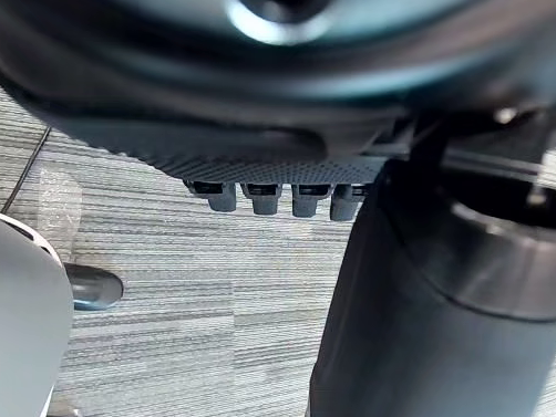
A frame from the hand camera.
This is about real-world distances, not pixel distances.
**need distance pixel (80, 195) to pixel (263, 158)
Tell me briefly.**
Pixel (80, 195) and pixel (263, 158) sit about 55.9 centimetres from each other.

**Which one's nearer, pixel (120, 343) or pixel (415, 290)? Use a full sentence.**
When pixel (120, 343) and pixel (415, 290) are compared by distance to the camera, the closer is pixel (415, 290).

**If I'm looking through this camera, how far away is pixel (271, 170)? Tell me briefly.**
The camera sees pixel (271, 170) at a depth of 7.9 centimetres.

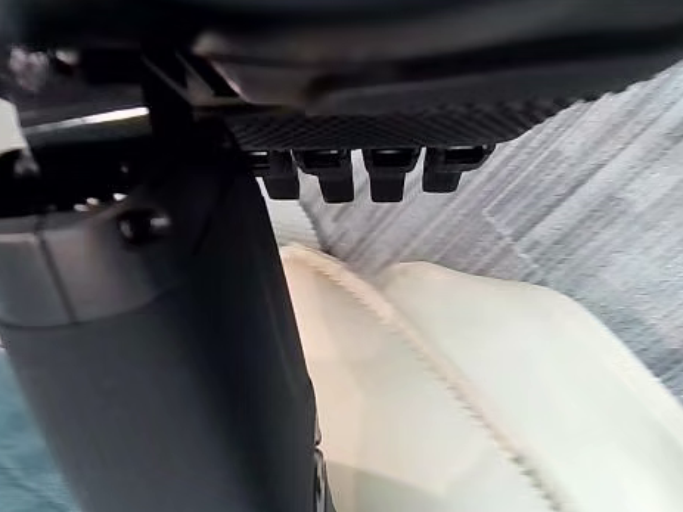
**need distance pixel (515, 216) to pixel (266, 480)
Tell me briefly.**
Pixel (515, 216) and pixel (266, 480) sit about 56.6 centimetres from each other.

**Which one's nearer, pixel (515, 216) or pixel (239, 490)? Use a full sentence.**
When pixel (515, 216) and pixel (239, 490) are compared by distance to the camera, the closer is pixel (239, 490).

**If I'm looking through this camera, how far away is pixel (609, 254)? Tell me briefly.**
The camera sees pixel (609, 254) at a depth of 52.1 centimetres.

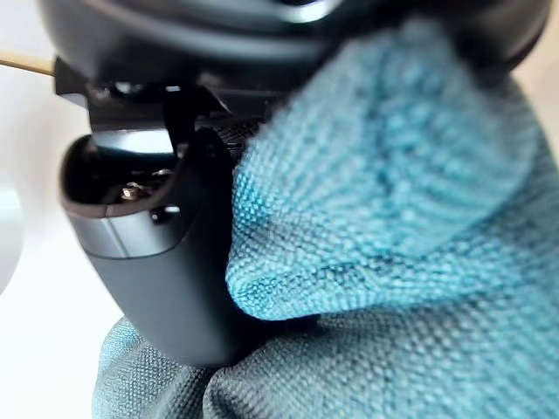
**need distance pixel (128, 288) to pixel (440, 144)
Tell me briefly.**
Pixel (128, 288) and pixel (440, 144) sit about 7.0 centimetres from each other.

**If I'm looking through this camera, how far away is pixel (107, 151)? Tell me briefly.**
The camera sees pixel (107, 151) at a depth of 6.2 centimetres.

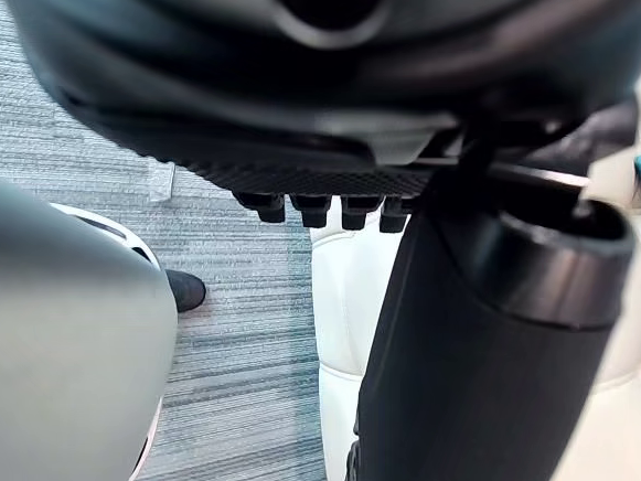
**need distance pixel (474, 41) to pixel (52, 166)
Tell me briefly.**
Pixel (474, 41) and pixel (52, 166) sit about 65.6 centimetres from each other.

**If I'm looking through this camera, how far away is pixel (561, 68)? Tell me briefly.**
The camera sees pixel (561, 68) at a depth of 3.8 centimetres.

